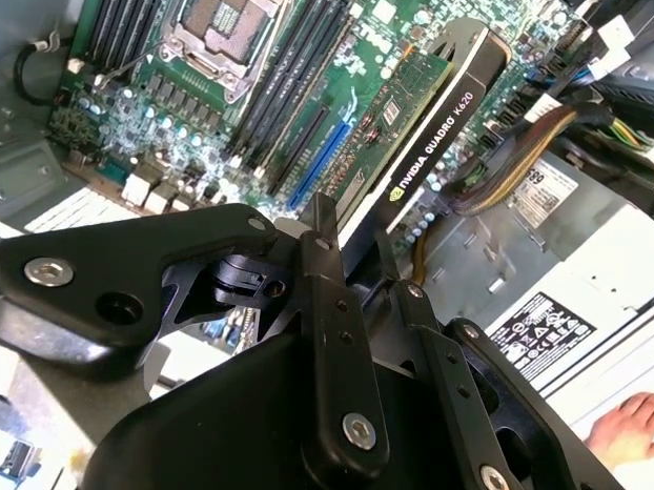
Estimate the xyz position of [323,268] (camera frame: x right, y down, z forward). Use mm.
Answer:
(-1, 6, 106)

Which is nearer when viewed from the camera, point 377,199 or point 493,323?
point 377,199

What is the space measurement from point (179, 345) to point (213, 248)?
7.50 inches

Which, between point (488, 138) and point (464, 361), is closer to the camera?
point (464, 361)

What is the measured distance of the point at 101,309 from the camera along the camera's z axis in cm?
6.6

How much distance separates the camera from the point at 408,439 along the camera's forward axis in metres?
0.07

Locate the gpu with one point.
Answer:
(424, 119)

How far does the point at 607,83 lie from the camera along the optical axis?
11.66 inches

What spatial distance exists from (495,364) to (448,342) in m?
0.02

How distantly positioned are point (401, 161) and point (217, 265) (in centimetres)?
6.6

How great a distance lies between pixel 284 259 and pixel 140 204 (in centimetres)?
27.6

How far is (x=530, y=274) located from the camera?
0.812 feet

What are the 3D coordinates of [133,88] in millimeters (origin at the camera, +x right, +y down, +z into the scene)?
(-155, -124, 329)

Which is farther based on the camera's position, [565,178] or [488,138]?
[488,138]

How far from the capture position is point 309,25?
0.30 meters

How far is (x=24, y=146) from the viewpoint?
28.5 centimetres

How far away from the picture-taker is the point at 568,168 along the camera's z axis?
269mm

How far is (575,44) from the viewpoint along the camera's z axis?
30.7 cm
